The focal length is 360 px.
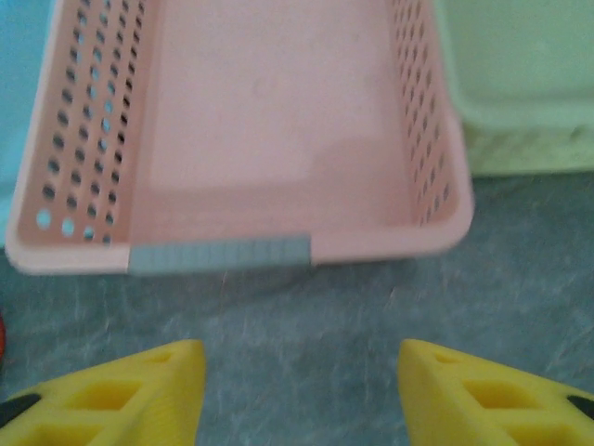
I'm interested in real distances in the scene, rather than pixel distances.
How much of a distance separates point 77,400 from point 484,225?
8.66 inches

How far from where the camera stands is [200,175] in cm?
25.9

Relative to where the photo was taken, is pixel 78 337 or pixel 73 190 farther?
pixel 78 337

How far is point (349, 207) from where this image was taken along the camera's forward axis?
0.234m

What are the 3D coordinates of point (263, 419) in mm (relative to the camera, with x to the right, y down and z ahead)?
(-22, 115, 208)

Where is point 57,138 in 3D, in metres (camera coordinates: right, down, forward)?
(-0.136, -0.045, 0.201)

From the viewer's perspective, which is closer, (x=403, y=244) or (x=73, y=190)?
(x=403, y=244)

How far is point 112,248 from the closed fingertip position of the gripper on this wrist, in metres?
0.110

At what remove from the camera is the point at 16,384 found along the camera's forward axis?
23.6 centimetres

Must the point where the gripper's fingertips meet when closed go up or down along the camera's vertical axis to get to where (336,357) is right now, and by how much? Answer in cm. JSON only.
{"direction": "down", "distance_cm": 4.5}

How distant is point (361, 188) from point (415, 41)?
0.094m

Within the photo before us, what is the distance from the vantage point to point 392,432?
0.196 metres

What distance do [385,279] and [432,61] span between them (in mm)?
122

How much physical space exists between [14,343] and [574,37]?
434 mm

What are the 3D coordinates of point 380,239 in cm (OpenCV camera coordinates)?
(3.2, 0.8, 14.4)

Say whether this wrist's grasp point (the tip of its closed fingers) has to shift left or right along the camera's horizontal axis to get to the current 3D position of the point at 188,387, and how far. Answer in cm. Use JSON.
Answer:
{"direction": "left", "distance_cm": 2.6}

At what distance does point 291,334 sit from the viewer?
0.219 m

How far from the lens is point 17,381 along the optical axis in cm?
23.8

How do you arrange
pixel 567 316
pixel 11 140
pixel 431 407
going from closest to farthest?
1. pixel 431 407
2. pixel 567 316
3. pixel 11 140

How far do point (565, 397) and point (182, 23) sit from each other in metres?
0.342

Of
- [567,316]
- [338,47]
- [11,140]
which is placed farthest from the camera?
[11,140]

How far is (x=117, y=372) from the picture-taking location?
0.236ft

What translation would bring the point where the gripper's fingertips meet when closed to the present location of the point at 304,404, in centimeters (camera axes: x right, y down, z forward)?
(0.2, 7.0, 11.3)

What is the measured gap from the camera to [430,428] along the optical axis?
0.073 m

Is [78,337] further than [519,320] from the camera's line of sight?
Yes

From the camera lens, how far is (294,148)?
0.829ft

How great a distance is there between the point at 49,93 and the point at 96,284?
126 millimetres
